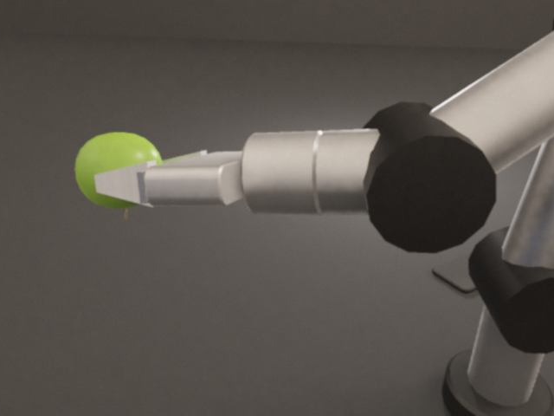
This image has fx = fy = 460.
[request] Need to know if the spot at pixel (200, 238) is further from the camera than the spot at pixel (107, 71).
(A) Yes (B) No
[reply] B
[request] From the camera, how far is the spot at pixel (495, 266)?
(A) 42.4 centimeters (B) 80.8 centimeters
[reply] A
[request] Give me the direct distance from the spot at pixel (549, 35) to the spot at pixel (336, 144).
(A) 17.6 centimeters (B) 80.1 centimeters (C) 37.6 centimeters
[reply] A
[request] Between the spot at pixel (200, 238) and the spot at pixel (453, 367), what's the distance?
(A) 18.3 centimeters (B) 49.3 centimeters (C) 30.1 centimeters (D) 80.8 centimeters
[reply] B
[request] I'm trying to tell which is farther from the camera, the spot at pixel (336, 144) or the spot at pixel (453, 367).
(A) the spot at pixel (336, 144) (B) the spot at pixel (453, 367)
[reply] B
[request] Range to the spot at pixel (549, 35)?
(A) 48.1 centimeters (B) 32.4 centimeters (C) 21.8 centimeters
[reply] B
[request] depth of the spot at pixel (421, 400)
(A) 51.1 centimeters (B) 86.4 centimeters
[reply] A
